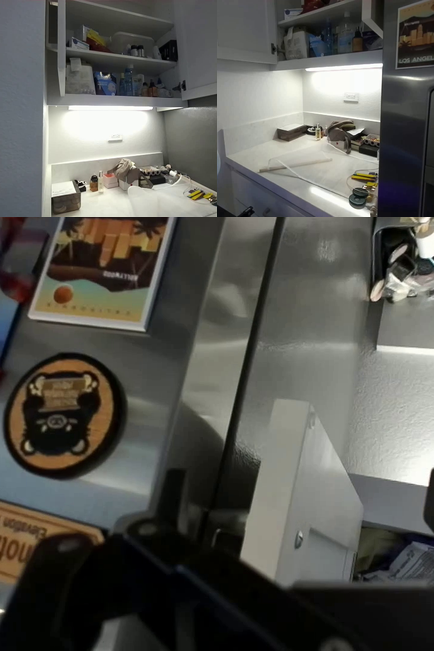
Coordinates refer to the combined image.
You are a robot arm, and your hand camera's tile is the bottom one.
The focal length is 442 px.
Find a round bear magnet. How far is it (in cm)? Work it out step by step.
Location: (65, 416)
Edge pixels: (18, 463), (109, 371)
Apparent span = √((109 − 18)² + (463 − 371)²) = 129 px
Real span ≈ 5.9 cm
Depth = focal length × real span / apparent span = 442 × 5.9 / 129 = 20.2 cm
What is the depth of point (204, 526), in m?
0.24
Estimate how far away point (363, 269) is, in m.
0.75
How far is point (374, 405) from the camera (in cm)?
88.1
